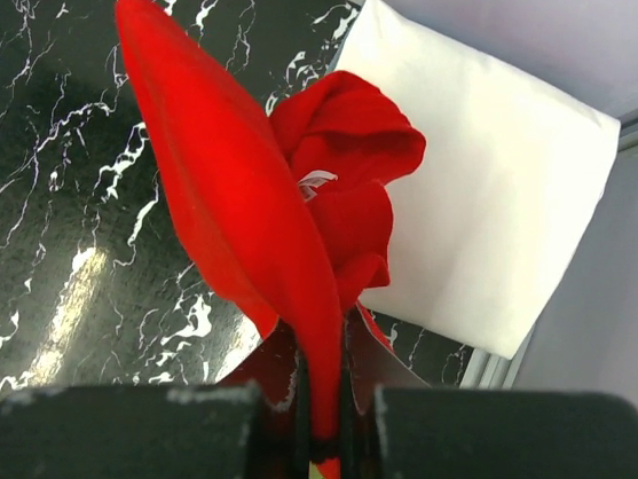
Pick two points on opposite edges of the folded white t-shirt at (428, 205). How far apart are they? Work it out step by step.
Actual span: about 22.8 cm
Endpoints: (375, 310), (501, 62)
Span in pixels = sqrt((501 - 375)^2 + (310 - 62)^2) = 278 px
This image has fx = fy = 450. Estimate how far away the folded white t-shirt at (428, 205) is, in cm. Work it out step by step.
Distance = focal length * actual span / span in pixels = 450 * 22.8 / 278 = 36.9 cm
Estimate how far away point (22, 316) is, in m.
0.416
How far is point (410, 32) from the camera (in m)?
0.358
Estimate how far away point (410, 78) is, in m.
0.353
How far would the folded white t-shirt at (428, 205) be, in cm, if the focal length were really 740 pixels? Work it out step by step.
Distance = focal length * actual span / span in pixels = 740 * 22.8 / 278 = 60.7 cm
